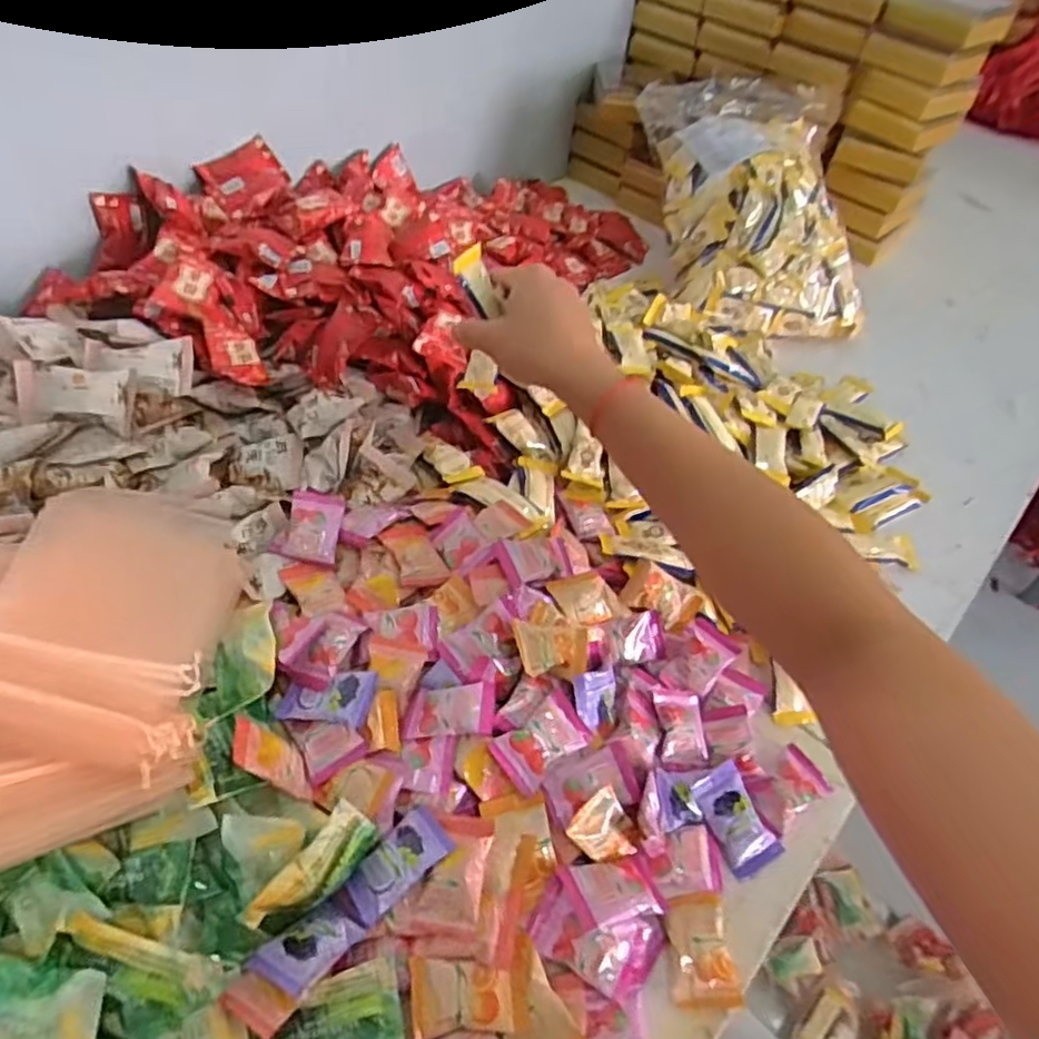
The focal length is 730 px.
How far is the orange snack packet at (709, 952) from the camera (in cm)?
37.7
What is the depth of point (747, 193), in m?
0.729
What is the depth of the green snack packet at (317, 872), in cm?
35.9
